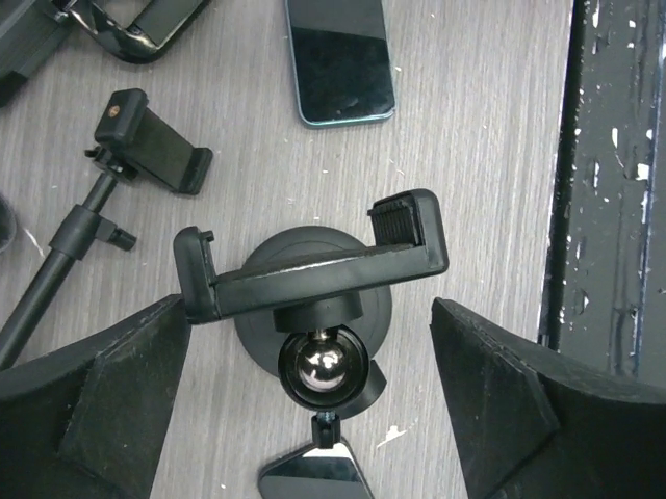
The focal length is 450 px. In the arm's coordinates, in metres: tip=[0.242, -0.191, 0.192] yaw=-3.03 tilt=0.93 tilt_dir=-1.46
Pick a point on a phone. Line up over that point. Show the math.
Phone: pixel (337, 26)
Where the gripper would land: (307, 306)
Gap right in the picture ~ 0.019 m
Gap up in the picture ~ 0.193 m
Picture right, in the arm's axes = (cos(yaw), sin(yaw)) = (cos(-3.03), sin(-3.03)) = (-0.994, -0.111)
Picture up, in the arm's axes = (-sin(yaw), cos(yaw)) = (0.111, -0.994)
Move = gap right * picture right + gap up * picture up = 0.019 * (-0.994, -0.111) + 0.193 * (0.111, -0.994) = (0.003, -0.194) m
Target = tip + move = (0.242, -0.191) + (0.003, -0.194) = (0.245, -0.385) m
Distance to move = sqrt(0.003**2 + (-0.194)**2) = 0.194 m
Lined up before the move (within 0.02 m)? 0.194 >= 0.02, so no
